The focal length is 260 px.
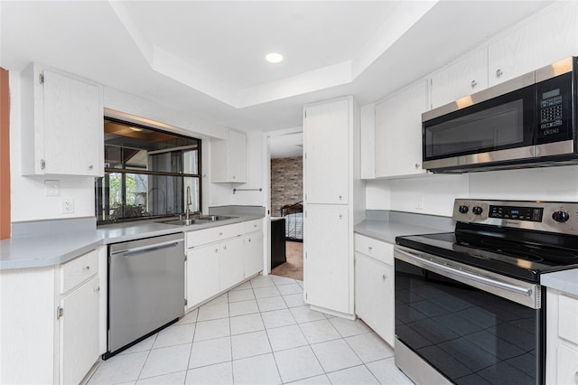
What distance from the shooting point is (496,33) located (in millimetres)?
1466

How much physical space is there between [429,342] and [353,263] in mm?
970

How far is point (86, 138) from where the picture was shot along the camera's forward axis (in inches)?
76.9

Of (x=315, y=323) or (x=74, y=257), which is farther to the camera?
(x=315, y=323)

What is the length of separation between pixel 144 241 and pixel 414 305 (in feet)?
6.65

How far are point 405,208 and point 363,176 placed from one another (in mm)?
505

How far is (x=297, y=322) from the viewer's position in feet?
7.84

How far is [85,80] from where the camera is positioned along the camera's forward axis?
197 centimetres

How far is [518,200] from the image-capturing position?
1572 millimetres

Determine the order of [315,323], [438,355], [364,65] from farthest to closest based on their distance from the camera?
[315,323] > [364,65] > [438,355]

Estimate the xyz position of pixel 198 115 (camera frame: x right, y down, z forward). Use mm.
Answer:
(-1069, -909, 3018)

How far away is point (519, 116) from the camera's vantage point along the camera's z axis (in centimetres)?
126

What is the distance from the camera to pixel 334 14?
5.24 ft

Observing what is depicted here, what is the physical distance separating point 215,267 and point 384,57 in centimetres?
254

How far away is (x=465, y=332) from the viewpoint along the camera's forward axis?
1225 millimetres

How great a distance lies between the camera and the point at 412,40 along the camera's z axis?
1537 millimetres

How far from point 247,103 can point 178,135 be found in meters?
1.17

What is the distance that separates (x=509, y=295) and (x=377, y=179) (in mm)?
1679

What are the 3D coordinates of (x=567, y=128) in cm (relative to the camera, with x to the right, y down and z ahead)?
(118, -27, 109)

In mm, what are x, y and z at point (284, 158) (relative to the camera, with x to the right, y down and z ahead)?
(-172, -1170, 8852)

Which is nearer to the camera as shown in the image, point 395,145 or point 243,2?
point 243,2

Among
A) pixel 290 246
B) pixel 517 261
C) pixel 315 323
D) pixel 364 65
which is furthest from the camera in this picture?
pixel 290 246

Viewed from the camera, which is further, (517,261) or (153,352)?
(153,352)
